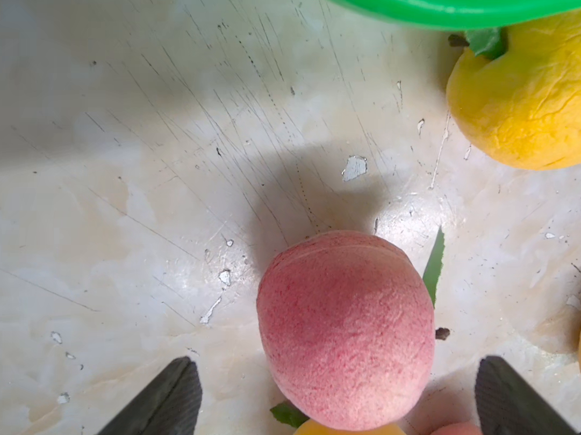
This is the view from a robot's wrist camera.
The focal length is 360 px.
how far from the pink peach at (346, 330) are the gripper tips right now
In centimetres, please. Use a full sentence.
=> The distance separating the pink peach at (346, 330) from the fingertips is 2.9 centimetres.
